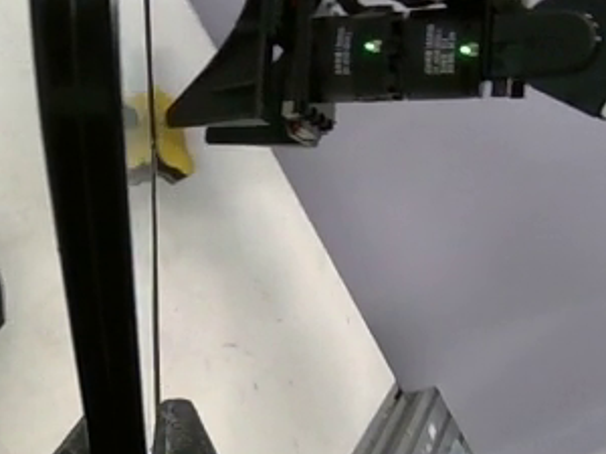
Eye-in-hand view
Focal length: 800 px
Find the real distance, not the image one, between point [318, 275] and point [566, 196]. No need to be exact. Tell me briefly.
Best guess: 0.24 m.

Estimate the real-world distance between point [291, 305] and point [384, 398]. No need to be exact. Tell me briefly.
Around 0.15 m, point to point.

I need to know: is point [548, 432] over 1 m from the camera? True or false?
false

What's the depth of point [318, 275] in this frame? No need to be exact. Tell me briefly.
0.75 m.

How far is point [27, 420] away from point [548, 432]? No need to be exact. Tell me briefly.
Around 0.61 m, point to point.

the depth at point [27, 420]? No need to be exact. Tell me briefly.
Somewhere near 0.39 m.

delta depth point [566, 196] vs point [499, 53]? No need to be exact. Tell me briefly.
0.28 m, approximately.

